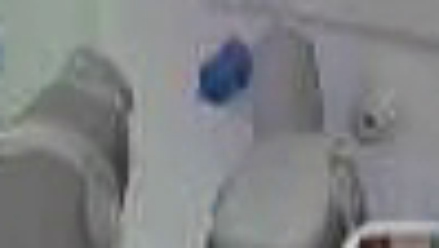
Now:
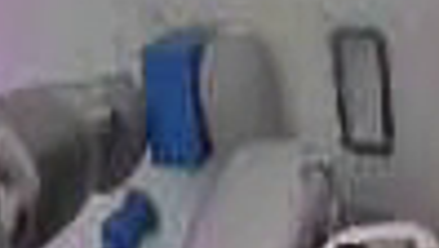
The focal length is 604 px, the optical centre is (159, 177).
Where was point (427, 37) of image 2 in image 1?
out of view
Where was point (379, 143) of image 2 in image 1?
out of view
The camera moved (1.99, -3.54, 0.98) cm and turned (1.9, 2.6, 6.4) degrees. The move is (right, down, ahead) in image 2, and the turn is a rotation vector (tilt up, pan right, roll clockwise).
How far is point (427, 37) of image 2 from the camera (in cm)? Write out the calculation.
Same point in image 1: out of view, so can't triangulate
Estimated depth ≈ 11.1 cm
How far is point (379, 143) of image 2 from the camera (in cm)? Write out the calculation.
Same point in image 1: out of view, so can't triangulate
Estimated depth ≈ 12.8 cm
